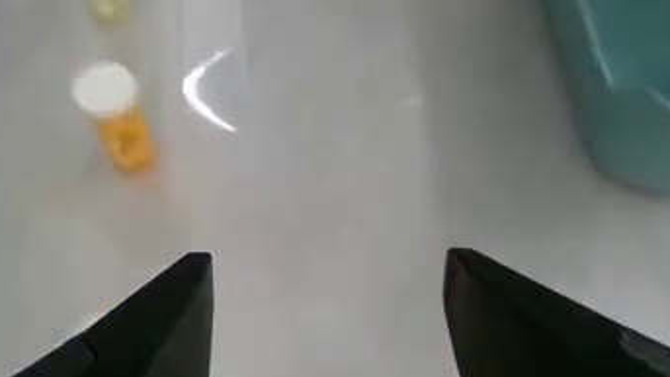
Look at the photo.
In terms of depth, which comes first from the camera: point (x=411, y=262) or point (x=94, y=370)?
point (x=94, y=370)

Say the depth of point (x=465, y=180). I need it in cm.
31.7

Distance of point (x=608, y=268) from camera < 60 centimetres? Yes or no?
yes

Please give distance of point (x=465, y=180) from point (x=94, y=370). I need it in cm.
26.9

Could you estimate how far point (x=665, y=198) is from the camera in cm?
31.9

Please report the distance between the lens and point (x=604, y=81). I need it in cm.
28.7

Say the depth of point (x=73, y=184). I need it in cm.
30.5

